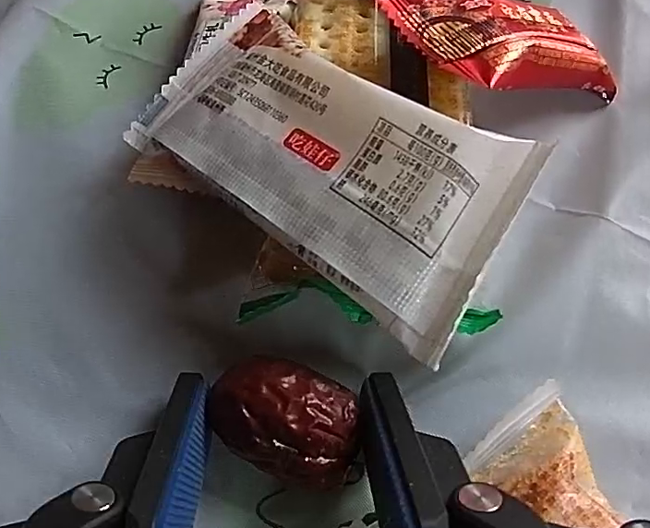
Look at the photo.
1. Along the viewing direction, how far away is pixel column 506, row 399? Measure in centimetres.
About 12.5 centimetres
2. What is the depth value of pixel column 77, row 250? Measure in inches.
About 5.4 inches
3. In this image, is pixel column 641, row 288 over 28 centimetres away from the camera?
No
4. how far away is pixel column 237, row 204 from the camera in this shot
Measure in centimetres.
About 11.8 centimetres
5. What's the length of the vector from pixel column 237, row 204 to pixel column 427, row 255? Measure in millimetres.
About 41 millimetres
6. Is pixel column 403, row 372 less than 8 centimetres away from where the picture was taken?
No
